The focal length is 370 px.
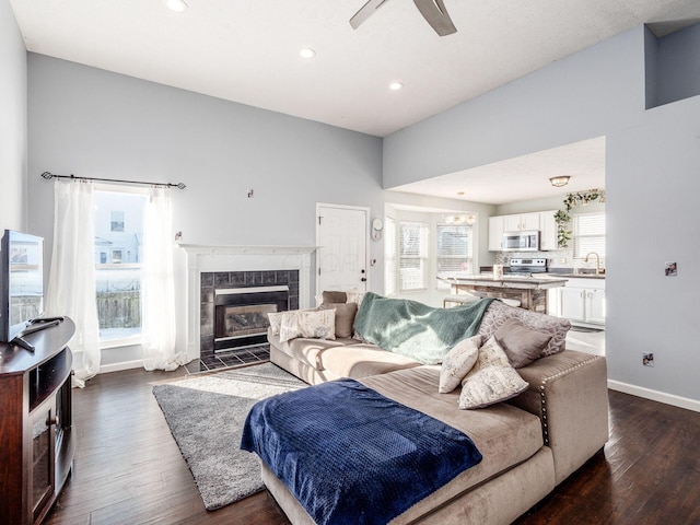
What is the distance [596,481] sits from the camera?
2072mm

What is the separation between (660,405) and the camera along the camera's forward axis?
313 cm

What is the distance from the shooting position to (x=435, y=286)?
8.00 m

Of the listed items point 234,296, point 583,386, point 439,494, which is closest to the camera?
point 439,494

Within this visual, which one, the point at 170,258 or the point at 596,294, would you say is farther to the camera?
the point at 596,294

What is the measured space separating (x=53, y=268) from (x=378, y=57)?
390 centimetres

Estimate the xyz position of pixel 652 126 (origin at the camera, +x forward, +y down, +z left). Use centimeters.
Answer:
(319, -119, -263)

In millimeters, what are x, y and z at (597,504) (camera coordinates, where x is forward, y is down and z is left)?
(1887, 1248, -1276)

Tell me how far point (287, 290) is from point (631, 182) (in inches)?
162

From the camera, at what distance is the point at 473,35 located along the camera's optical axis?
3344 millimetres

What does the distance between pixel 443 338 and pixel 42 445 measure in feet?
8.19

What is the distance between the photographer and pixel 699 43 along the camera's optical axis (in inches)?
132

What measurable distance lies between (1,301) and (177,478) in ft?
4.37

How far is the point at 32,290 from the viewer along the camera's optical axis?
222cm

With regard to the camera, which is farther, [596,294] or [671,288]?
[596,294]

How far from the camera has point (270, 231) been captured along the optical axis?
16.9ft

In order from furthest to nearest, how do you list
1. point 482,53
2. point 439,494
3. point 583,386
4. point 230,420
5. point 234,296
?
1. point 234,296
2. point 482,53
3. point 230,420
4. point 583,386
5. point 439,494

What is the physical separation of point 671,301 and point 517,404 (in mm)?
2143

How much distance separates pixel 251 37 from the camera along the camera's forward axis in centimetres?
340

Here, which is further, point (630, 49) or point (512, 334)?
point (630, 49)

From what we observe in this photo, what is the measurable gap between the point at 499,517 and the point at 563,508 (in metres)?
0.49

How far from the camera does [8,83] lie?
2840 mm

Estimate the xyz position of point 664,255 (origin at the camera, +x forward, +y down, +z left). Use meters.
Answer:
(3.16, -0.06, -2.72)
